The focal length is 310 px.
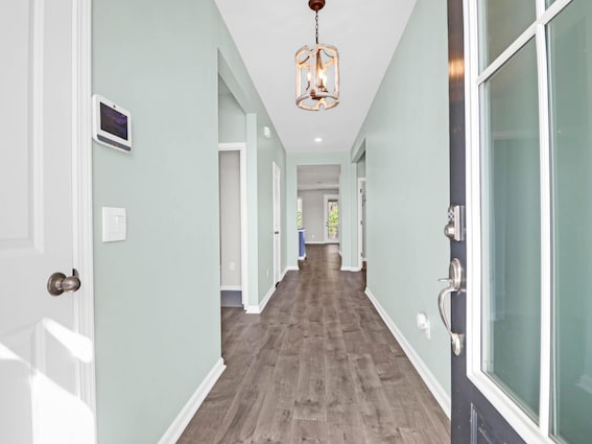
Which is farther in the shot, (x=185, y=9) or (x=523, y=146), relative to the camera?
(x=185, y=9)

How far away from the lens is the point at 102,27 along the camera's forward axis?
1.00 meters

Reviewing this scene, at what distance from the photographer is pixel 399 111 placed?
271 cm

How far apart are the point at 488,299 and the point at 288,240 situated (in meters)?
6.27

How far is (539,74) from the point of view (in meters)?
0.60

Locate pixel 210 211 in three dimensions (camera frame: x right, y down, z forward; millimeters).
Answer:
(-558, -68, 2018)

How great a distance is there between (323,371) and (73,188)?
1939 mm

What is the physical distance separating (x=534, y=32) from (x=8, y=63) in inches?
42.9

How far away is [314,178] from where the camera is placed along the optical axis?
9.89 metres

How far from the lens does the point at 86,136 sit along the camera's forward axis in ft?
2.98

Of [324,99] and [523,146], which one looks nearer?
[523,146]

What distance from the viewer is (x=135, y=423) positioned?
117 centimetres

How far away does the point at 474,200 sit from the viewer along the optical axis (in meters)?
0.76

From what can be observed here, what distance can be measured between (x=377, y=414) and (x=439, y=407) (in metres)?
0.36

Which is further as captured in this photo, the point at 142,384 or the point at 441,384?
the point at 441,384

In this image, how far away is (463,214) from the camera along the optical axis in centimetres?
79

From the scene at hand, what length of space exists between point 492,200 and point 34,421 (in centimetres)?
123

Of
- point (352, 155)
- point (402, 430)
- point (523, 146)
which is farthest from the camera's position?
point (352, 155)

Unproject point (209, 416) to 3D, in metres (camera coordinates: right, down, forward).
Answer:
(-0.47, 1.05, 1.68)

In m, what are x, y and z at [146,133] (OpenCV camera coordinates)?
(-0.62, -0.37, 1.27)

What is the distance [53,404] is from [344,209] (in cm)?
628

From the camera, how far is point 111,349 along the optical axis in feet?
3.40

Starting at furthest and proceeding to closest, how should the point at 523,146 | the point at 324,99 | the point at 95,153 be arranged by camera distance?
the point at 324,99 → the point at 95,153 → the point at 523,146
